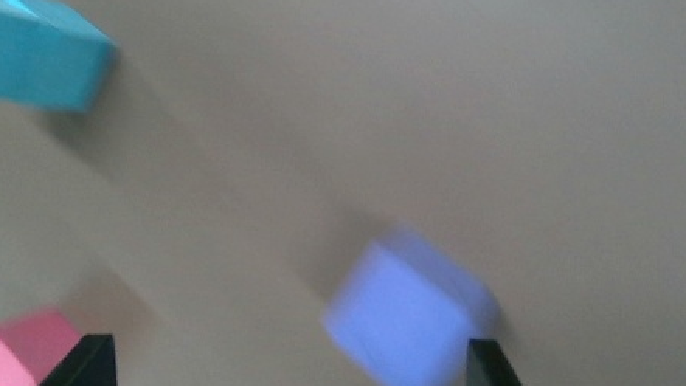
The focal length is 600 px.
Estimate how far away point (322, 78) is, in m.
0.40
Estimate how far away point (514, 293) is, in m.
0.35
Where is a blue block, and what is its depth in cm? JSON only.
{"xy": [405, 313], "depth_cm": 31.2}
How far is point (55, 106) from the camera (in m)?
0.45
